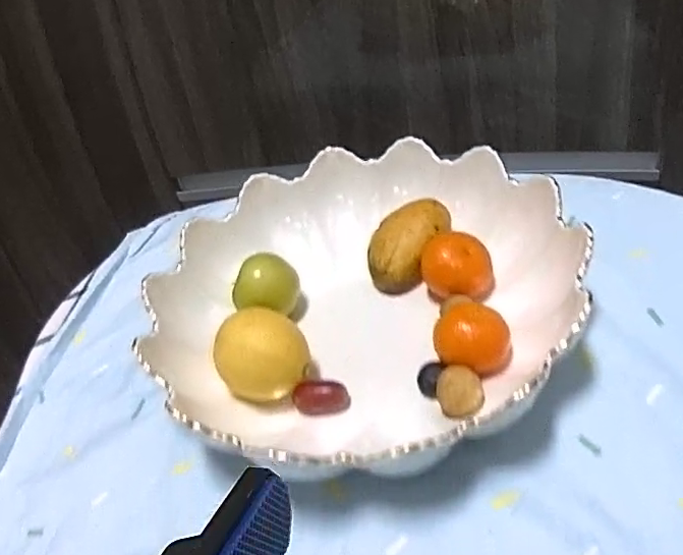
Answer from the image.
The point at (90, 291) sits 53 centimetres from the camera.
From where the picture was taken, the point at (123, 425) is about 40 centimetres away.
Between the point at (518, 535) and the point at (481, 339), the distance is 11 centimetres.
The point at (165, 14) is at a depth of 64 centimetres.
Comparing the point at (518, 535) and the point at (133, 35), the more distant object is the point at (133, 35).
The point at (22, 387) is at a depth of 46 centimetres.
